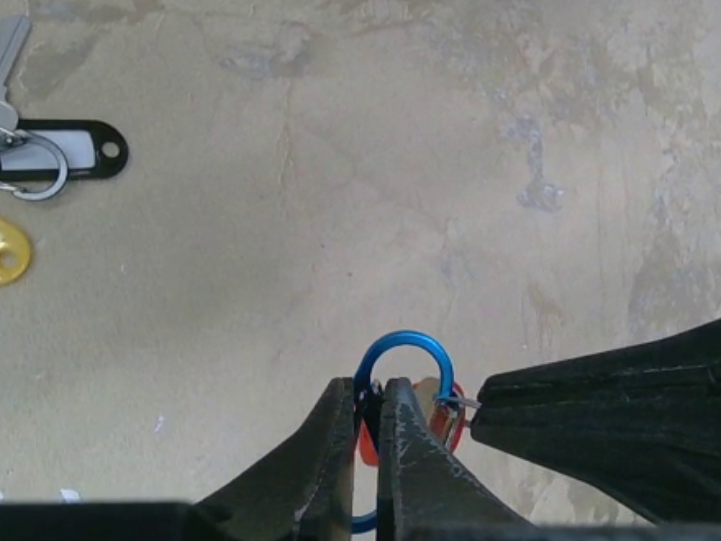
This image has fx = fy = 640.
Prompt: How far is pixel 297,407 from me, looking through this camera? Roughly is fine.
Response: 270 millimeters

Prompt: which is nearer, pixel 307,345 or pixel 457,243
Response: pixel 307,345

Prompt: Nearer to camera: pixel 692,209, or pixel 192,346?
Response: pixel 192,346

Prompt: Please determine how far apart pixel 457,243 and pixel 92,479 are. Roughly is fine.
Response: 193 millimeters

